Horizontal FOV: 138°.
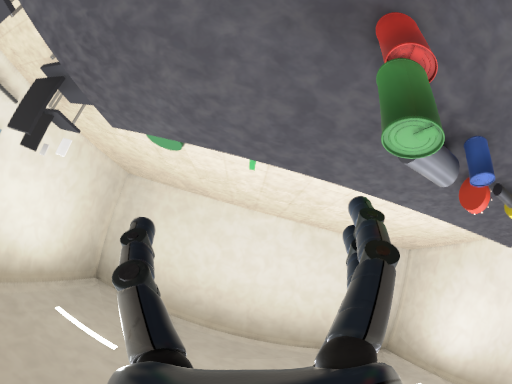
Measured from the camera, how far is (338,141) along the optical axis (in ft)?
1.598

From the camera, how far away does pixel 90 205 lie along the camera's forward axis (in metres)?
4.105

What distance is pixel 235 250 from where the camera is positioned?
514.7cm

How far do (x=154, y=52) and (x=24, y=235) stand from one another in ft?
14.835

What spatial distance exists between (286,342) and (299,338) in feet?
1.171

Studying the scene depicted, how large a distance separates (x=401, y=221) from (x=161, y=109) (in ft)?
13.196

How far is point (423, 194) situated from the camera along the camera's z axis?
1.889 ft

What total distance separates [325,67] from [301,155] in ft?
1.065

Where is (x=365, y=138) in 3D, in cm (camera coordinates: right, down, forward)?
(25.5, -12.5, 44.0)

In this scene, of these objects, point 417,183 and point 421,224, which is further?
point 421,224

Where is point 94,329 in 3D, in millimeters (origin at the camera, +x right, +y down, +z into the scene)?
(-2731, 2325, 2313)

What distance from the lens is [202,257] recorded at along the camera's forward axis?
5039mm

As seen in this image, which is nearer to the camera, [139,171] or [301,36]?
[301,36]

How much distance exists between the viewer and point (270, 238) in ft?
17.344

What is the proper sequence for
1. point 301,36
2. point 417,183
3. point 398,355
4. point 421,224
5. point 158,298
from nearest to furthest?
point 158,298, point 301,36, point 417,183, point 421,224, point 398,355

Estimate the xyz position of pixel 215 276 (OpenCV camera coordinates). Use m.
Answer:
(-1.005, 2.097, 4.928)

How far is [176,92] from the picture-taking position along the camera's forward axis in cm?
46.0

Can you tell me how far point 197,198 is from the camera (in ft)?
17.891

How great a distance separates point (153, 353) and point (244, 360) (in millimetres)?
4609

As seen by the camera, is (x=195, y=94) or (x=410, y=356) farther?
(x=410, y=356)

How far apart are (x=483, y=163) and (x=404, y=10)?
1.079 feet

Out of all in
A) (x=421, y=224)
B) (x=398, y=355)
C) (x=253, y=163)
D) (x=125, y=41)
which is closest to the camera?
(x=125, y=41)

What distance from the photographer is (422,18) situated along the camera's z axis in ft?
0.483
